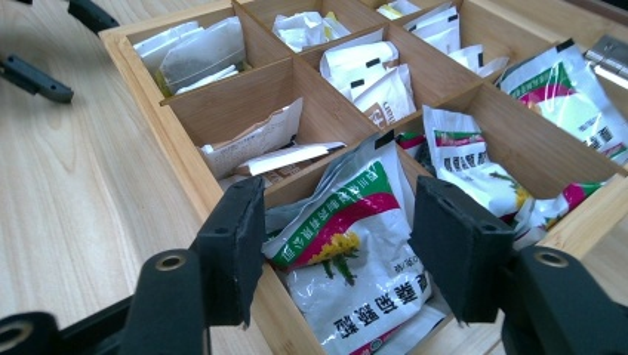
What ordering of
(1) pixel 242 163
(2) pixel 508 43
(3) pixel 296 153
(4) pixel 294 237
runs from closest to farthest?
(4) pixel 294 237 < (3) pixel 296 153 < (1) pixel 242 163 < (2) pixel 508 43

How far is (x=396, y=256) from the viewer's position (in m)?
0.125

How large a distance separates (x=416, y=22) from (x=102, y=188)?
229 mm

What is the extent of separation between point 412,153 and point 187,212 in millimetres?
138

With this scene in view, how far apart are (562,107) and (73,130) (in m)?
0.320

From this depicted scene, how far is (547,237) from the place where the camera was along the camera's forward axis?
111mm

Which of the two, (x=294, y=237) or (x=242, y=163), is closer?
(x=294, y=237)

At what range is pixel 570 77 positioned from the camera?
182 mm

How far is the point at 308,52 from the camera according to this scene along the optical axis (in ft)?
0.568

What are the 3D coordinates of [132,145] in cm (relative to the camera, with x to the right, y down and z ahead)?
(-12.9, -2.3, 22.9)

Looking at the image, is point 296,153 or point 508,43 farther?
point 508,43

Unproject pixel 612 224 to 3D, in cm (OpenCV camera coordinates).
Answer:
(10.7, 1.7, 11.5)

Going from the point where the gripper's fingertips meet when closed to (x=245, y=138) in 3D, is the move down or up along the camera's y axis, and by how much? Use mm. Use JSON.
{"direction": "up", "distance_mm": 27}

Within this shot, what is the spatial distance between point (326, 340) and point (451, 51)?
0.669 feet

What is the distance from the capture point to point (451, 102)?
0.154 m

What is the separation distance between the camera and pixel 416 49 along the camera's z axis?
0.188 meters

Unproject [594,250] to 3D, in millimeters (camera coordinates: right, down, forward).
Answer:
(168, 44, 191)

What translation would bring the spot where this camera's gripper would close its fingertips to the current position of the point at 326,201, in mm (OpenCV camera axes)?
(-4, 3, 10)

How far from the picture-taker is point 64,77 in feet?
0.894

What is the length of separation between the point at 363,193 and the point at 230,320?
7.2 cm

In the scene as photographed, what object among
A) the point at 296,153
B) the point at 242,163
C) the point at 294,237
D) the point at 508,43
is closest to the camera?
the point at 294,237

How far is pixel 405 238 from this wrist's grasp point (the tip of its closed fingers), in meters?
0.035

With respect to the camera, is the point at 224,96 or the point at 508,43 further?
the point at 508,43

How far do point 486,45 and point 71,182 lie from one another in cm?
29.3

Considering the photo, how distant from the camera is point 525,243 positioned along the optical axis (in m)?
0.108

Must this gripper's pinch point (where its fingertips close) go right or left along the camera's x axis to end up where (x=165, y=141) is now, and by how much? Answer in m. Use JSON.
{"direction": "left", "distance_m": 0.070}

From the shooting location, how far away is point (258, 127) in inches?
6.53
